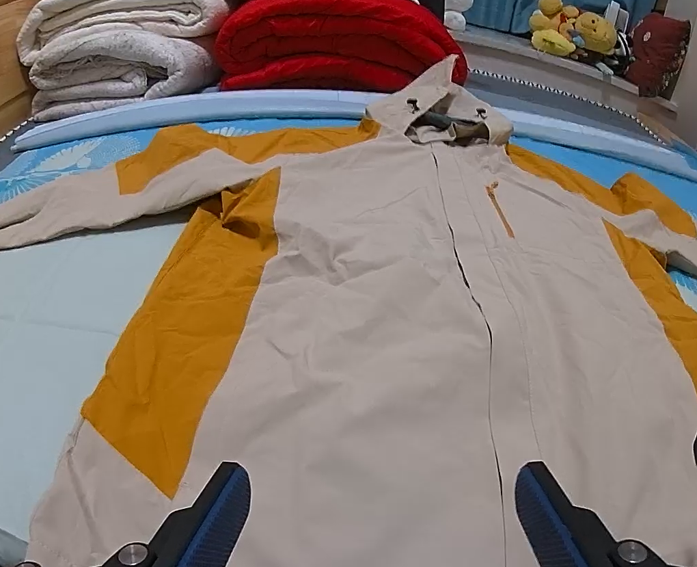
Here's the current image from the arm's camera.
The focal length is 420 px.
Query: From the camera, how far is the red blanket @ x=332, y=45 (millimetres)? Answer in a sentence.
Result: The image puts the red blanket @ x=332, y=45 at a depth of 833mm.
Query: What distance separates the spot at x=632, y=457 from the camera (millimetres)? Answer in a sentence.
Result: The distance from the camera to the spot at x=632, y=457 is 246mm.
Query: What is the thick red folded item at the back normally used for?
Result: Keeping warm in bed
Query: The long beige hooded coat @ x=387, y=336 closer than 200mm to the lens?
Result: no
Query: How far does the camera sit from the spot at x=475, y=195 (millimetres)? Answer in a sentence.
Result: The distance between the camera and the spot at x=475, y=195 comes out to 550mm.
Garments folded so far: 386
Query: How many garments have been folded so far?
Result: 386 garments have been folded so far.
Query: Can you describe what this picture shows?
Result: A beige and mustard-yellow jacket is spread out on a bed, with folded bedding and some plush toys behind it and two gripper fingers at the bottom.
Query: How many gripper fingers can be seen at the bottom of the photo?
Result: There are two gripper fingers.
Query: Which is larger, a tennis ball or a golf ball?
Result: A tennis ball
